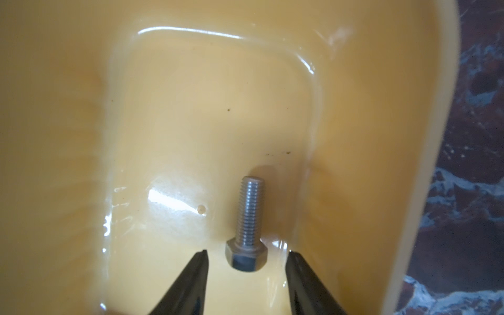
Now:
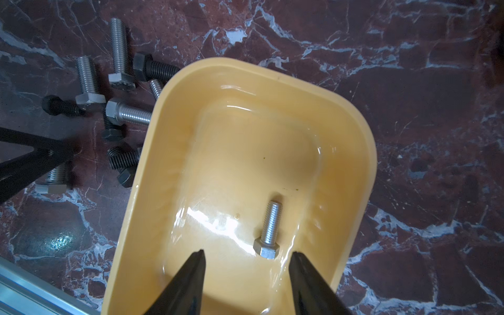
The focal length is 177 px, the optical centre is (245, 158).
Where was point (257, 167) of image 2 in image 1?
[219, 126]
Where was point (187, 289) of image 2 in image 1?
on the gripper
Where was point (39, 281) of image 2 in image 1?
out of view
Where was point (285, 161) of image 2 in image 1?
[264, 110]
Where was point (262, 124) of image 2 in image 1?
[216, 53]
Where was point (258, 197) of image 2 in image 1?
[229, 175]
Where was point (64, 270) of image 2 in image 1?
out of view
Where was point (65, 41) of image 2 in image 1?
out of view
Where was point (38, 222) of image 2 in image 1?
out of view
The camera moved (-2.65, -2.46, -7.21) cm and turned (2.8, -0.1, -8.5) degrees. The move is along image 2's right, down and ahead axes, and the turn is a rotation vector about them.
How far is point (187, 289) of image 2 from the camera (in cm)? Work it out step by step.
Same point in image 1: it moves with the camera, so can't triangulate
Depth by eye ≈ 7.0 cm
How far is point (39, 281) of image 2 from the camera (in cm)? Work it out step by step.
Same point in image 1: out of view, so can't triangulate
Depth by eye ≈ 21.3 cm
